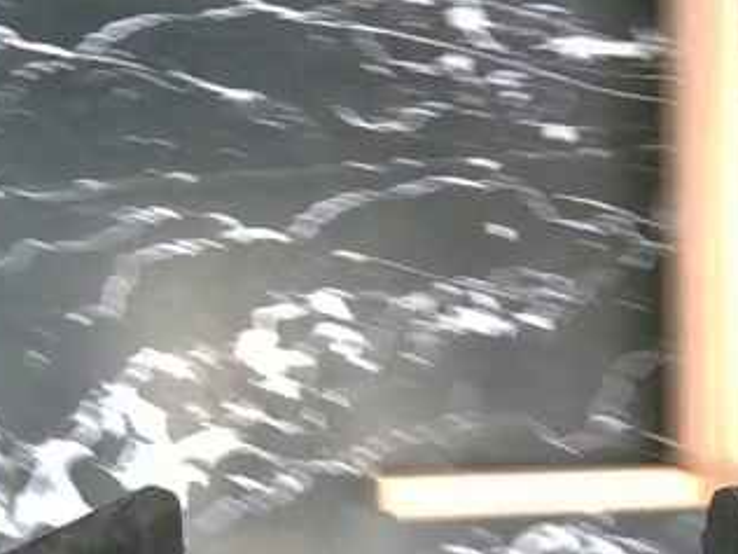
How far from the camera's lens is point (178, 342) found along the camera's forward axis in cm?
32.5

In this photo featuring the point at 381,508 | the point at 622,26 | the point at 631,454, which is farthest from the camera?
the point at 622,26

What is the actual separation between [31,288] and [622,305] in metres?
0.22

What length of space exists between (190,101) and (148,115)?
15 mm

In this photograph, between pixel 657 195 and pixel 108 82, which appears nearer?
pixel 108 82

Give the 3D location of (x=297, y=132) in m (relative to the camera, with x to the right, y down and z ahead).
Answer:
(-0.024, -0.051, 0.346)

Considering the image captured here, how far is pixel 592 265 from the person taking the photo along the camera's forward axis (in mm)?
370

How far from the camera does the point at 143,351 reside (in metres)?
0.32

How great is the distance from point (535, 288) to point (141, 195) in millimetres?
149

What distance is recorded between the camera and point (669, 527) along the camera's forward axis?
364 millimetres

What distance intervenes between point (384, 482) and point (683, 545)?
0.446ft

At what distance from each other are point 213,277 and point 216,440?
2.23 inches

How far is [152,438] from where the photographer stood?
31.9 centimetres

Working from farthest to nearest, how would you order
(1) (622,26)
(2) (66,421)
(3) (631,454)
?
(1) (622,26)
(3) (631,454)
(2) (66,421)

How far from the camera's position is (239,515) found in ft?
1.06

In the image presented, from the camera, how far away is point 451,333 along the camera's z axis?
0.35m

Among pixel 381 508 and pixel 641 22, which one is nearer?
pixel 381 508

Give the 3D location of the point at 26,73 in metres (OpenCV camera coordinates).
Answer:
(-0.110, -0.065, 0.325)

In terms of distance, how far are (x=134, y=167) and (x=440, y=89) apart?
11.6cm

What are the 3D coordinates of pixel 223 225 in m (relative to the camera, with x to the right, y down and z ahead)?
(-0.050, -0.017, 0.335)

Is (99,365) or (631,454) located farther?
(631,454)

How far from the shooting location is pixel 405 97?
358mm

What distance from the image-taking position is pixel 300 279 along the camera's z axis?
0.34m
